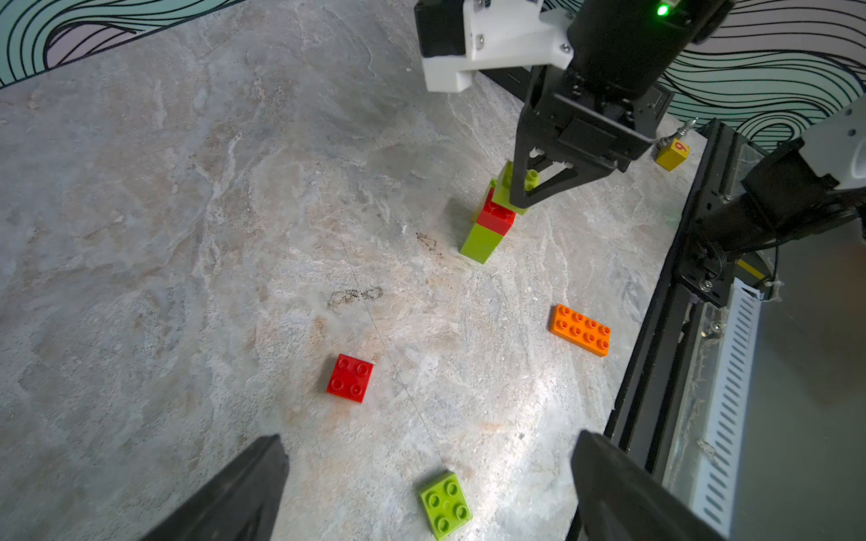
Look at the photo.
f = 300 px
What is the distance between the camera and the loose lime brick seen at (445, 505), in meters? Looks like 0.243 m.
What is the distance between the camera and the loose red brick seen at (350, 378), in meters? Looks like 0.260 m.
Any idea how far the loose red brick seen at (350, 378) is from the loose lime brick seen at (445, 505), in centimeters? Roughly 12.2 cm in a straight line.
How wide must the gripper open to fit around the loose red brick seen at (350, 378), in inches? Best guess: 1.3 in.
